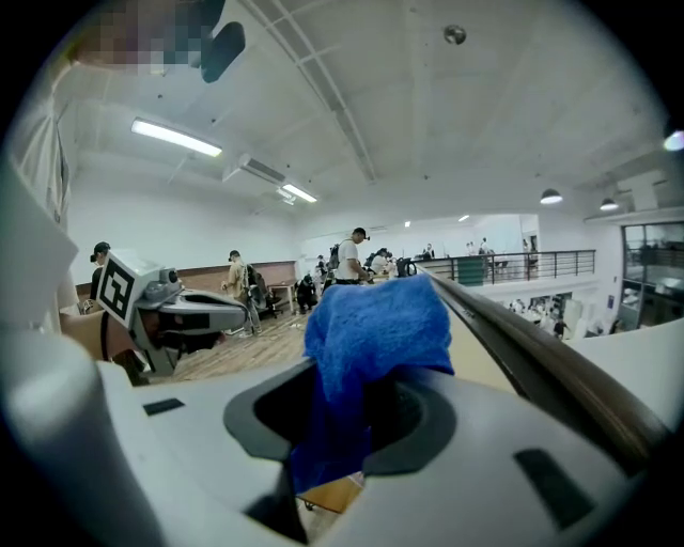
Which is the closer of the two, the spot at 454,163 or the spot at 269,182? spot at 269,182
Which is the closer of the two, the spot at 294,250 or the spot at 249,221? spot at 249,221
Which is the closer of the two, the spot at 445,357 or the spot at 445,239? spot at 445,357
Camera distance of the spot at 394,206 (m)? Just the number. 4.26
